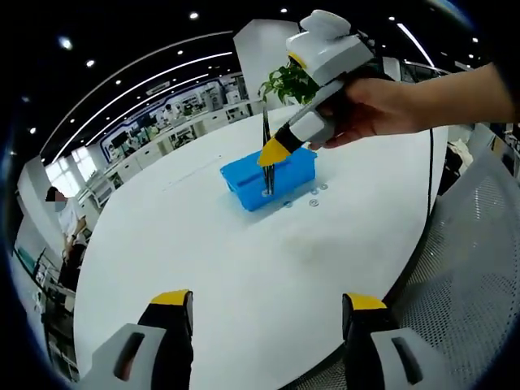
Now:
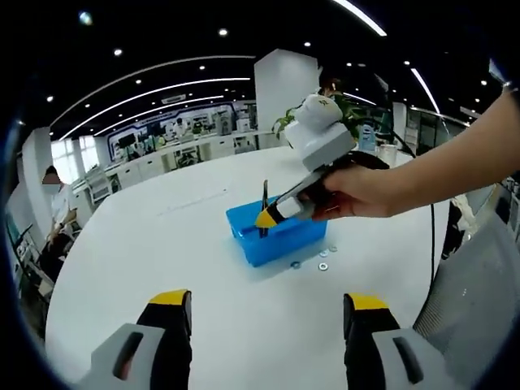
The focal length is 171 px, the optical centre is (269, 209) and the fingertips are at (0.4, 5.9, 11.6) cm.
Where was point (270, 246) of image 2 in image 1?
[263, 191]
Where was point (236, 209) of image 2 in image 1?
[230, 165]
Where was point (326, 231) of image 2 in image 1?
[315, 172]
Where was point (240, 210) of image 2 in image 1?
[234, 165]
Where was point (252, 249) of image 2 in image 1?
[247, 197]
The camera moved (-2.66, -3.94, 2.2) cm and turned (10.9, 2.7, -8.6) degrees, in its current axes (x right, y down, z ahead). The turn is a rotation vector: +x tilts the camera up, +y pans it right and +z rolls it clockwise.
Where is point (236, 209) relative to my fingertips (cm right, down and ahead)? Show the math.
Same point in image 1: (230, 165)
Lens distortion: too large to triangulate
Depth ≈ 32.9 cm
Right of the camera = (x - centre x) · depth / focal length = (236 - 269) · 32.9 / 171 = -6.3 cm
Down from the camera = (y - centre y) · depth / focal length = (209 - 209) · 32.9 / 171 = 0.0 cm
Offset = (right, down, depth) - fingertips = (-6.3, 0.0, 32.9) - (0.4, 5.9, 11.6) = (-6.7, -5.9, 21.3) cm
Between the fingers? no
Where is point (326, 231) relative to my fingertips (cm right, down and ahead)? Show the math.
Same point in image 1: (315, 172)
Lens distortion: too large to triangulate
Depth ≈ 31.4 cm
Right of the camera ≈ 10.9 cm
Down from the camera ≈ 4.1 cm
Offset = (right, down, depth) - fingertips = (10.9, 4.1, 31.4) - (0.4, 5.9, 11.6) = (10.5, -1.8, 19.8) cm
Between the fingers? no
